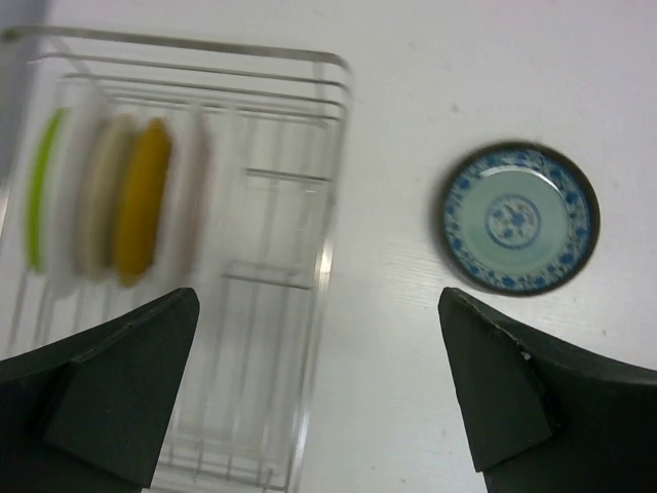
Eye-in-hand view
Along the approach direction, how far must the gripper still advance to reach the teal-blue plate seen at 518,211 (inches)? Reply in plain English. The axial distance from the jaws to the teal-blue plate seen at 518,211 is 7.5 in.
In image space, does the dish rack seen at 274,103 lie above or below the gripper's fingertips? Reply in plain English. In the photo, the dish rack seen at 274,103 is above the gripper's fingertips.
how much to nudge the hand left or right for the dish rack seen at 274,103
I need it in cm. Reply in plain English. Seen from the wrist camera, the dish rack seen at 274,103 is offset from the fingertips by 4.9 cm to the left.
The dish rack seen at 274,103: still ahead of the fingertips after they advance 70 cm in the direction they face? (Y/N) N
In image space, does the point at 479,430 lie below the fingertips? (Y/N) Y.
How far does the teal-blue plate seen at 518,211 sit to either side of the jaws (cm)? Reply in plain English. Laterally, the teal-blue plate seen at 518,211 lies away from the gripper tips by 19.5 cm to the right.
